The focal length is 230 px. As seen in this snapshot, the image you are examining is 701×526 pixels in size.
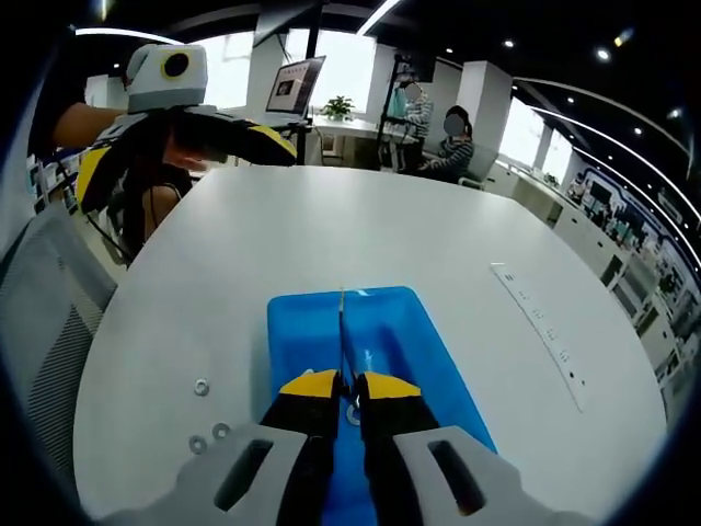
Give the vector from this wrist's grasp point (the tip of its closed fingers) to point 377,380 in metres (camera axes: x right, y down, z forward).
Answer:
(0.008, -0.009, -0.028)

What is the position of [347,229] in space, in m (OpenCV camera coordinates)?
(-0.006, -0.060, 0.359)

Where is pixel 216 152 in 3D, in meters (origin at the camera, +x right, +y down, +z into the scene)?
(-0.115, -0.098, 0.155)

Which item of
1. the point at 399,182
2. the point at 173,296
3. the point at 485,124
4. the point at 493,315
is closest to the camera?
the point at 173,296

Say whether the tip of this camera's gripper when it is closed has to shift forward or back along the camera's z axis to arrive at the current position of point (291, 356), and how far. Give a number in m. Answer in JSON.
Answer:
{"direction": "forward", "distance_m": 0.058}

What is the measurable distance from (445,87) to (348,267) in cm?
482.1

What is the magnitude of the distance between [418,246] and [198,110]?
1.122 feet

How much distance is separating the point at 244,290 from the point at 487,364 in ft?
0.899

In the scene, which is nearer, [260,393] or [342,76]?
[260,393]

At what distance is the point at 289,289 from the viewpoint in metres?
0.244

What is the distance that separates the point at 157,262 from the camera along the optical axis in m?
0.235

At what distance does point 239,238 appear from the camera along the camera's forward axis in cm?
30.2

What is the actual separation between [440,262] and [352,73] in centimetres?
430.6

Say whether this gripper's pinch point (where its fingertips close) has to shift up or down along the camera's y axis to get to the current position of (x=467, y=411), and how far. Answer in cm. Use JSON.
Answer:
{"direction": "down", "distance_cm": 3.4}

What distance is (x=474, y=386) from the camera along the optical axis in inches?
7.07

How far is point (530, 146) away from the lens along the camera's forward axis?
3569 millimetres

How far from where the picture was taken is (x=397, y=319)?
0.673 feet

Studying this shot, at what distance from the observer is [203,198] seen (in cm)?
38.9

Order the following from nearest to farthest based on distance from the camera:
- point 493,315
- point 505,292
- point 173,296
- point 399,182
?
1. point 173,296
2. point 493,315
3. point 505,292
4. point 399,182

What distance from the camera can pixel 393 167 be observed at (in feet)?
6.905

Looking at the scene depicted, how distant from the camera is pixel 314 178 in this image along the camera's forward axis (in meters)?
0.534

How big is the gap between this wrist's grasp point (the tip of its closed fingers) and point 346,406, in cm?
5.4

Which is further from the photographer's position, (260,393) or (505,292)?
(505,292)

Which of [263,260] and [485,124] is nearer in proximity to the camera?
[263,260]

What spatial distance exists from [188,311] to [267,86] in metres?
4.448

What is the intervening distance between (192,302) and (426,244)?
0.342m

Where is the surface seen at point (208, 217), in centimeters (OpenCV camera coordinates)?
(-24.5, -8.6, 33.6)
